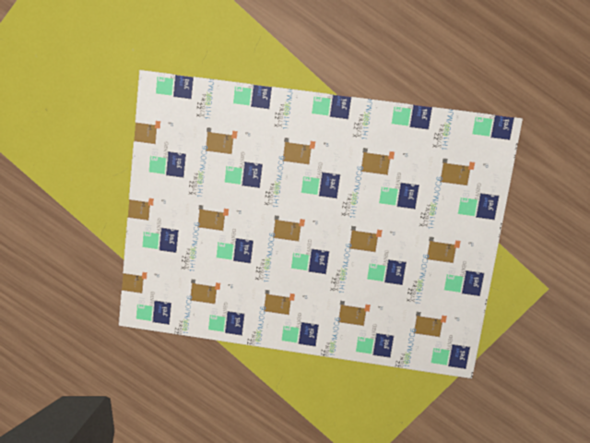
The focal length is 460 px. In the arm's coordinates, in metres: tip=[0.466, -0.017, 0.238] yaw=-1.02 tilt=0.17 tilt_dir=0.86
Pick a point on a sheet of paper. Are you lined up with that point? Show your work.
Sheet of paper: at (314, 221)
Going straight down, the gripper lands at: (330, 213)
Error right in the image ≈ -0.013 m
Error up in the image ≈ -0.007 m
Image right, in the arm's axes = (cos(yaw), sin(yaw)) = (cos(-1.02), sin(-1.02)) = (0.523, -0.852)
Image up, in the arm's axes = (-sin(yaw), cos(yaw)) = (0.852, 0.523)
Move = error right × image right + error up × image up = -0.013 × (0.523, -0.852) + (-0.007) × (0.852, 0.523) = (-0.013, 0.007) m
Goal = tip + move = (0.466, -0.017) + (-0.013, 0.007) = (0.453, -0.010) m
Length of the move = √((-0.013)² + 0.007²) = 0.015 m
Lined up (within 0.02 m)? 0.015 < 0.02, so yes
